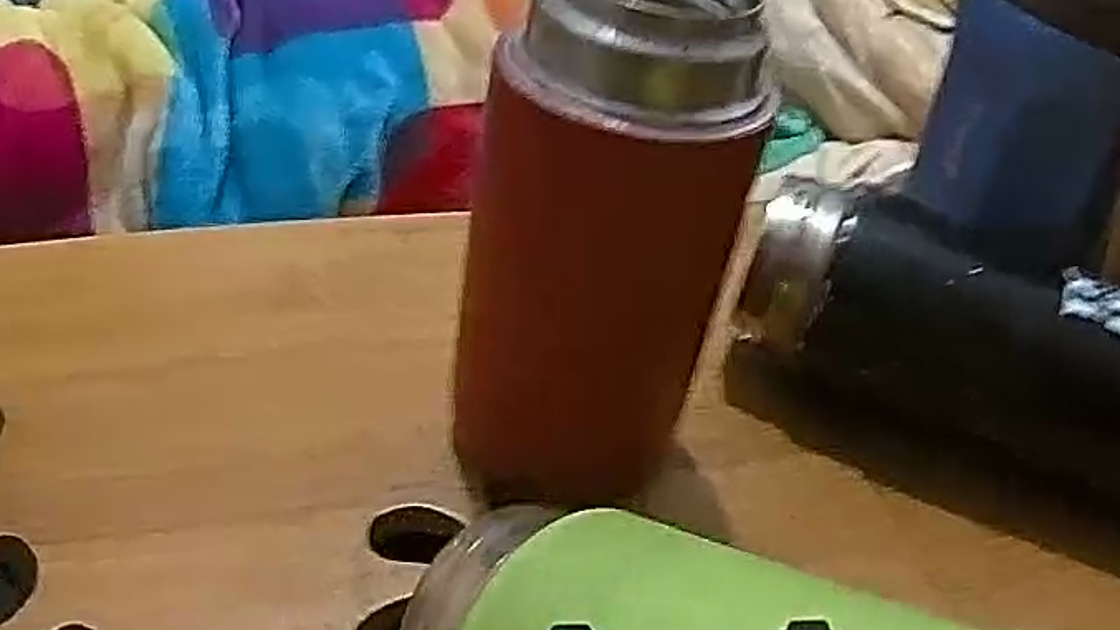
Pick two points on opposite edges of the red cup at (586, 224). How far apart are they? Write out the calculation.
Physical size ≈ 5.6 cm
Opposite edges: (473, 193), (728, 264)
Apparent size = √((728 − 473)² + (264 − 193)²) = 265 px
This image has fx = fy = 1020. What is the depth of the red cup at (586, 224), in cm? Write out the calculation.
Distance = focal length × physical size ÷ apparent size = 1020 × 5.6 ÷ 265 = 21.6 cm
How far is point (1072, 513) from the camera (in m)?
0.298
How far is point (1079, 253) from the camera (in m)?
0.300
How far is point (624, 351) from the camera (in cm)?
22.3
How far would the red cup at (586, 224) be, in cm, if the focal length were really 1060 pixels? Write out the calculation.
Distance = focal length × physical size ÷ apparent size = 1060 × 5.6 ÷ 265 = 22.4 cm
